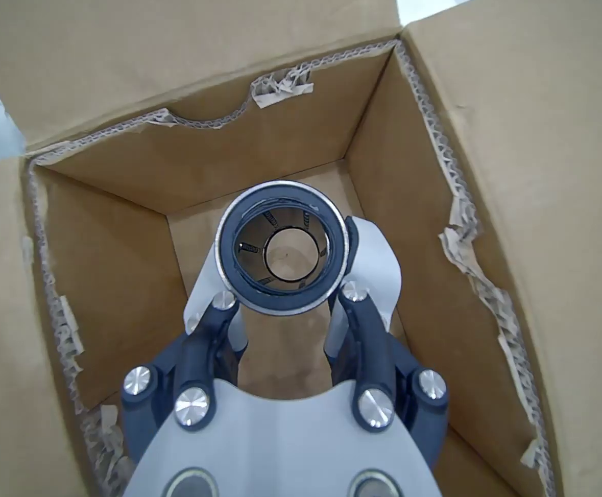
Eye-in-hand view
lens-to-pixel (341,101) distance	16.7 cm.
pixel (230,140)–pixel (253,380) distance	23.8 cm.
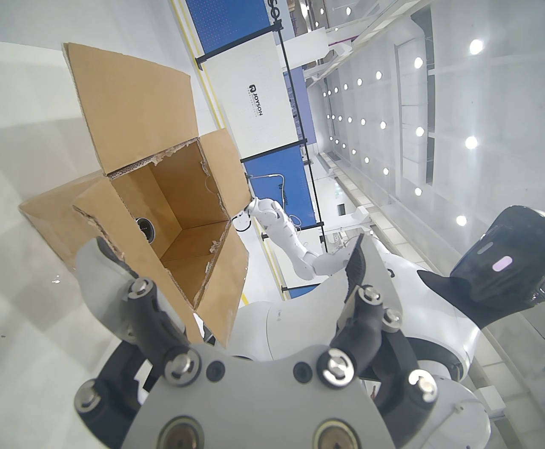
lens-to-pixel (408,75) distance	432.5 cm.
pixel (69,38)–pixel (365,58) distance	693.4 cm.
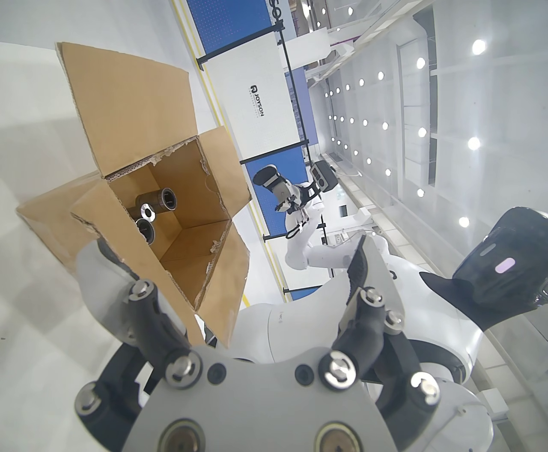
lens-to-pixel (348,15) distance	444.3 cm.
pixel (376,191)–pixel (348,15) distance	464.6 cm.
